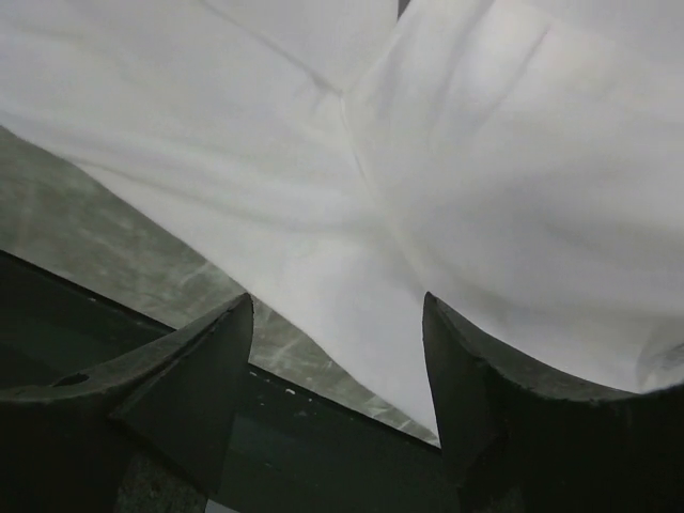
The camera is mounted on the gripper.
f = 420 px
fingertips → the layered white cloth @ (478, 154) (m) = 0.106
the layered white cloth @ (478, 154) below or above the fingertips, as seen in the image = above
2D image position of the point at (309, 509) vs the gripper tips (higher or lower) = lower
